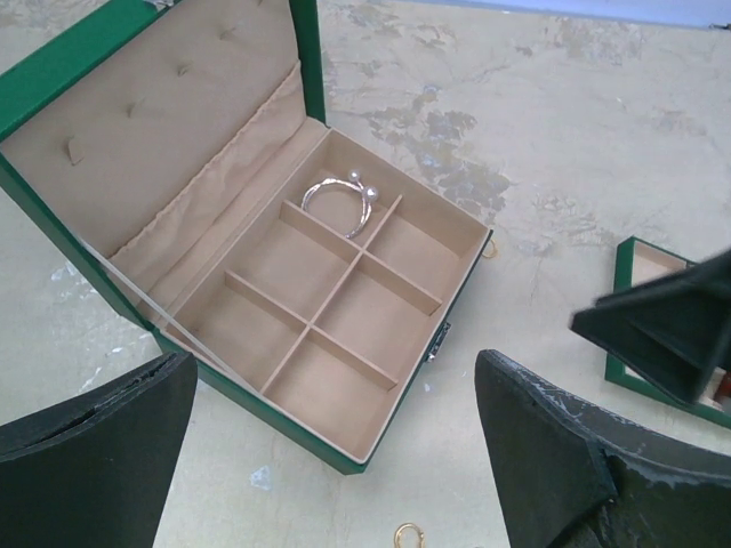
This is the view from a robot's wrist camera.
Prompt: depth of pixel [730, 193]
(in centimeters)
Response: The z-distance from the camera to pixel [730, 193] is 60.3 cm.

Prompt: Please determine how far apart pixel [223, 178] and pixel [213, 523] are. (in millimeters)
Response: The estimated distance from pixel [213, 523] to pixel [223, 178] is 243 mm.

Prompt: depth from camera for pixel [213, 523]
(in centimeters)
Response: The distance between the lens and pixel [213, 523] is 34.0 cm.

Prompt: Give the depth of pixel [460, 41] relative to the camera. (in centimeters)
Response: The z-distance from the camera to pixel [460, 41] is 60.1 cm.

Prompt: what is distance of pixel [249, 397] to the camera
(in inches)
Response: Looking through the camera, pixel [249, 397] is about 13.0 in away.

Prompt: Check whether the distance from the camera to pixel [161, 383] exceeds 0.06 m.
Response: Yes.

